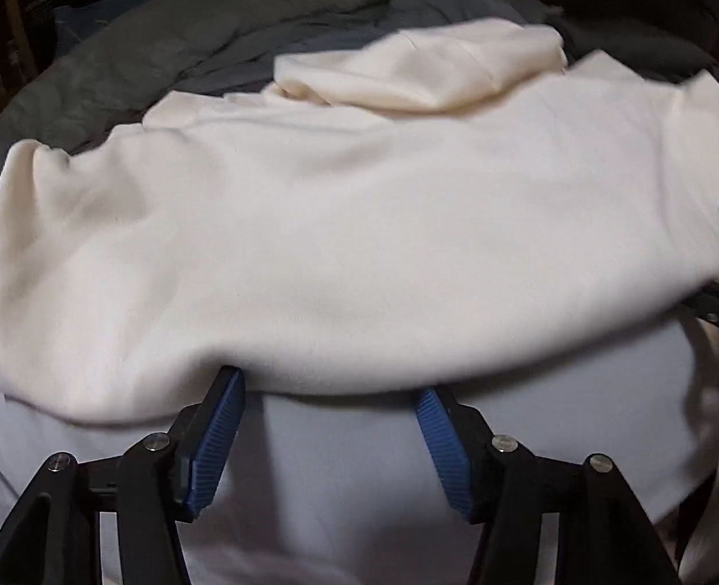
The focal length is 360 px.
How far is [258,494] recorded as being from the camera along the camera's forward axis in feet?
0.319

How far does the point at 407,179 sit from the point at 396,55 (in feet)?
0.543

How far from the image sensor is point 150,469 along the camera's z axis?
60 mm

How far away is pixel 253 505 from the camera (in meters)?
0.095

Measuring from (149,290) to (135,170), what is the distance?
0.075 m

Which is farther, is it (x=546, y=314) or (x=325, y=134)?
(x=325, y=134)

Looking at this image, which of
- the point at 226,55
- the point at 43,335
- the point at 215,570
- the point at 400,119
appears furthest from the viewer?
the point at 226,55

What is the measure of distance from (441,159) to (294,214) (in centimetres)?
6.7

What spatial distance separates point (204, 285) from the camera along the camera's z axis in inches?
4.68

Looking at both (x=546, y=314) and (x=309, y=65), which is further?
(x=309, y=65)

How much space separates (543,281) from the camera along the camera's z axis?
0.105 meters

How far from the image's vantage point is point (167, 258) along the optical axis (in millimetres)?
125

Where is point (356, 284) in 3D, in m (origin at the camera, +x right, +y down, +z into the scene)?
(-0.001, -0.003, 0.115)

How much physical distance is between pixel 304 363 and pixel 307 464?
0.033 meters

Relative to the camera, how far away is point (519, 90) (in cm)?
17.2

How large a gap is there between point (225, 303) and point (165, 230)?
5.2cm

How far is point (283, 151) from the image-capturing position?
15.0cm

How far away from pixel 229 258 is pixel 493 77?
17.4 cm

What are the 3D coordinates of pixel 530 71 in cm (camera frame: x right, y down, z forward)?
(11.8, -14.3, 18.2)

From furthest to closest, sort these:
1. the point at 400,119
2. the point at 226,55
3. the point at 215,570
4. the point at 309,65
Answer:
1. the point at 226,55
2. the point at 309,65
3. the point at 400,119
4. the point at 215,570

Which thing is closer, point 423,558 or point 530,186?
point 423,558

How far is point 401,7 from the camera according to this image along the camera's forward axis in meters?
0.585

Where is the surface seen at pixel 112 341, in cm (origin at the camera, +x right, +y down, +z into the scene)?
(-9.0, 1.9, 10.6)
